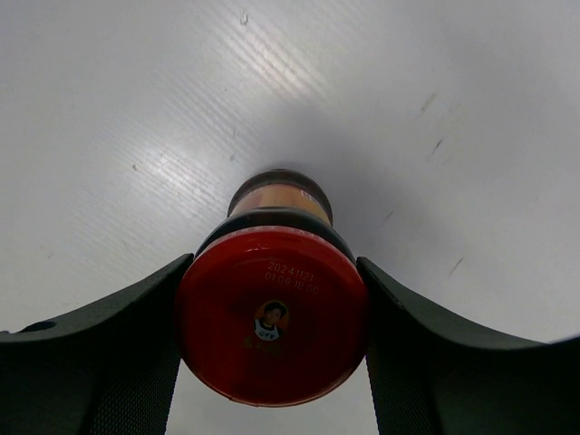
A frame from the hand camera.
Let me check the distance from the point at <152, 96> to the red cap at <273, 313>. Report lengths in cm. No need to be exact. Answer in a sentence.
Between the point at <152, 96> and the red cap at <273, 313>, the distance is 17 centimetres.
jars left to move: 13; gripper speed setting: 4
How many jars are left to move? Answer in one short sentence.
There are 13 jars left to move.
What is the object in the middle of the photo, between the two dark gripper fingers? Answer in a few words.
A bottle or jar with a lid
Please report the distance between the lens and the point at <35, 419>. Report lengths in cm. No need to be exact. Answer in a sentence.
From the viewpoint of this photo, the point at <35, 419> is 6 centimetres away.
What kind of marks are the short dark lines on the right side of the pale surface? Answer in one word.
Scratches
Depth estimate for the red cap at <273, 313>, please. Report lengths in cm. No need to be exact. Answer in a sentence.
The photo places the red cap at <273, 313> at a depth of 11 centimetres.
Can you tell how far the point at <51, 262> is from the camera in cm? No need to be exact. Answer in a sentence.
The range from the camera to the point at <51, 262> is 25 centimetres.
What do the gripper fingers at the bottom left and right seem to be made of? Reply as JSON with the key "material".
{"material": "plastic or rubber"}
